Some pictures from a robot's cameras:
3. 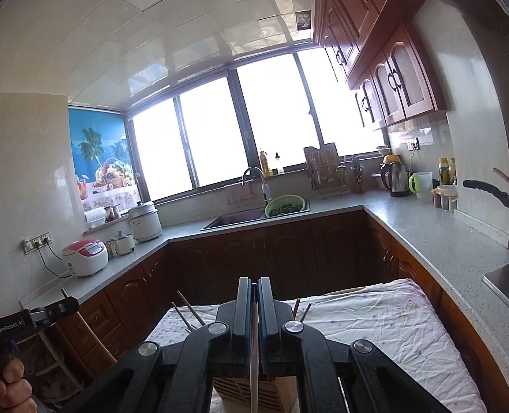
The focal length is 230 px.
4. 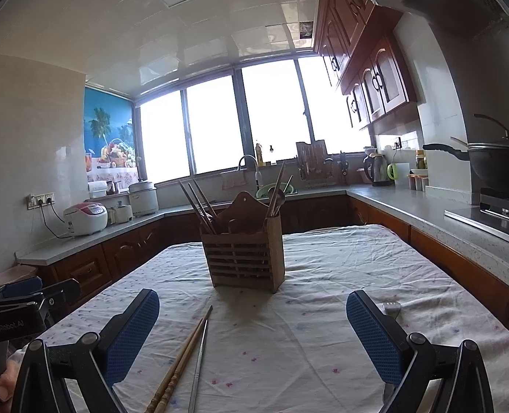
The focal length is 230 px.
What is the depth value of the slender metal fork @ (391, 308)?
0.25 metres
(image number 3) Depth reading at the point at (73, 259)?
1.03 metres
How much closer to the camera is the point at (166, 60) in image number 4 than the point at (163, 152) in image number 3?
0.54 metres
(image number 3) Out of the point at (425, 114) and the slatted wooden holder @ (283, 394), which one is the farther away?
the point at (425, 114)
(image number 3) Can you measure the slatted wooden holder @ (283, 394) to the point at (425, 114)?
1.12 metres
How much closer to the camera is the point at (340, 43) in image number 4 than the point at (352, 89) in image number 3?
0.42 metres
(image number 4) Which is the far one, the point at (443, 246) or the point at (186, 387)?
the point at (443, 246)
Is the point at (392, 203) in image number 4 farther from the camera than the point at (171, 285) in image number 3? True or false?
false
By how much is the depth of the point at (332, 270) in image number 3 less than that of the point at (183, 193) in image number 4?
0.95 metres
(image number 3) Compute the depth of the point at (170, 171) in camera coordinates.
2.38 metres
